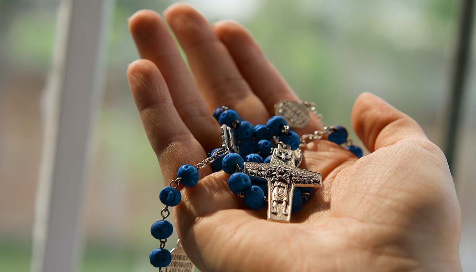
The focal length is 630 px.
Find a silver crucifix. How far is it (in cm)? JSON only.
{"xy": [282, 181], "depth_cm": 27.5}
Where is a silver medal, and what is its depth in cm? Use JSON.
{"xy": [292, 113], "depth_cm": 32.4}
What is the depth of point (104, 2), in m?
0.333
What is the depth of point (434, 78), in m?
0.418
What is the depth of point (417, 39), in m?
0.412
